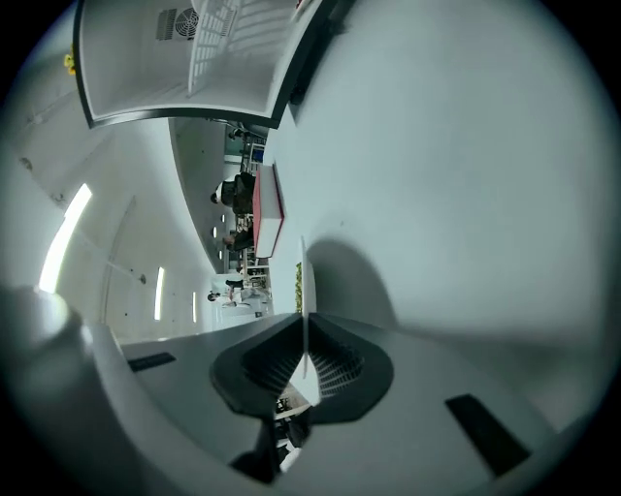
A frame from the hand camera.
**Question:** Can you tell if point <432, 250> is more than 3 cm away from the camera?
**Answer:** Yes

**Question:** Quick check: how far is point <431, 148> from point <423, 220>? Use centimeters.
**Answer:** About 4.4 cm

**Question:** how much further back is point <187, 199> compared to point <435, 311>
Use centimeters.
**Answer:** About 266.2 cm

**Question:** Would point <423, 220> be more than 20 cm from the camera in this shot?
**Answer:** No

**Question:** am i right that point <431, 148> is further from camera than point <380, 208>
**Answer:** No

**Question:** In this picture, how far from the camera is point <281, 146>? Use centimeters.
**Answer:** About 36.3 cm

